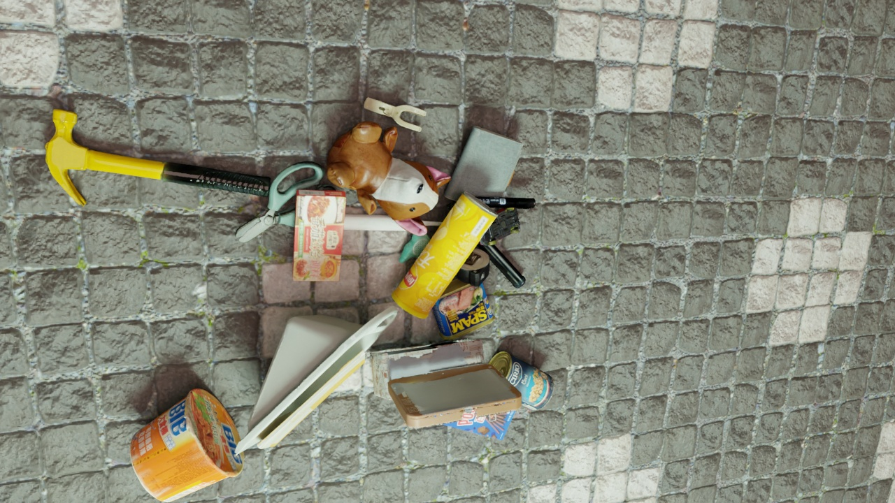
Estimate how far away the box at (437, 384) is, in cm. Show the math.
Edges: (374, 392), (504, 376)
Real size ~ 20.8 cm
Size in the image = sqrt((504 - 374)**2 + (392 - 376)**2) = 131 px
Focal length ~ 640 px
Depth = focal length * real size / size in the image = 640 * 20.8 / 131 = 101.6 cm
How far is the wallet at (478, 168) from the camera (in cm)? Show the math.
Edges: (484, 129), (454, 200)
Real size ~ 13.2 cm
Size in the image = sqrt((484 - 454)**2 + (200 - 129)**2) = 77 px
Depth = focal length * real size / size in the image = 640 * 13.2 / 77 = 109.7 cm
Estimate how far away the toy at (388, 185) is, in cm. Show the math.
Edges: (329, 150), (426, 233)
Real size ~ 20.0 cm
Size in the image = sqrt((426 - 329)**2 + (233 - 150)**2) = 128 px
Depth = focal length * real size / size in the image = 640 * 20.0 / 128 = 100.0 cm
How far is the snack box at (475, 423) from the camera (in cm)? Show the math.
Edges: (444, 425), (511, 422)
Real size ~ 12.5 cm
Size in the image = sqrt((511 - 444)**2 + (425 - 422)**2) = 67 px
Depth = focal length * real size / size in the image = 640 * 12.5 / 67 = 119.4 cm
